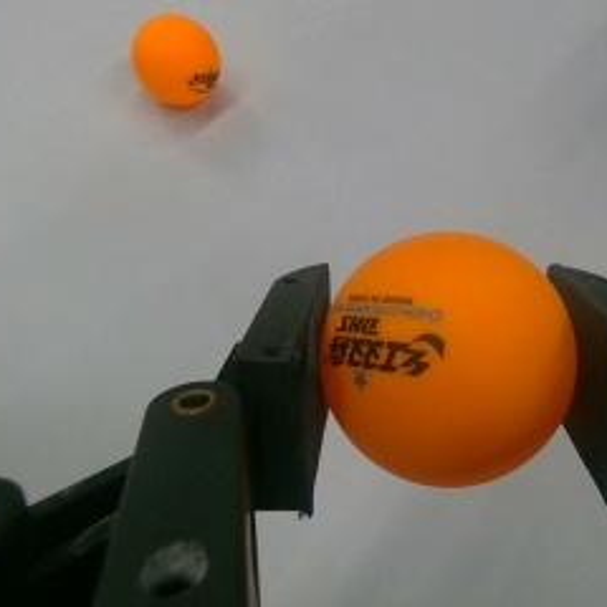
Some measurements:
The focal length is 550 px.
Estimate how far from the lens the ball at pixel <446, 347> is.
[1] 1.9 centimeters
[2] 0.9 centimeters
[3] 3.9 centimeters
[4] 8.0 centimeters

4

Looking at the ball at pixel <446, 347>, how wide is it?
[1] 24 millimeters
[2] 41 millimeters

2

